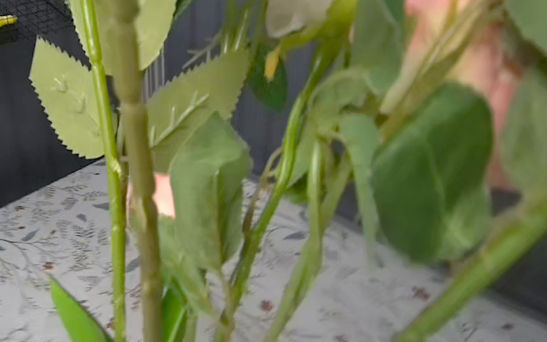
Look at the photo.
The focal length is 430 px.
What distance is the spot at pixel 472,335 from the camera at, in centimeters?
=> About 54 cm
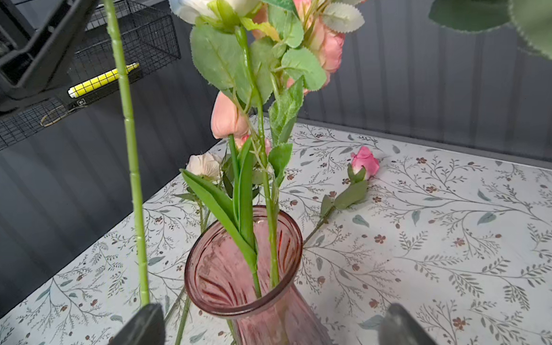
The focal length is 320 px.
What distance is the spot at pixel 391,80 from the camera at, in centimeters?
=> About 65 cm
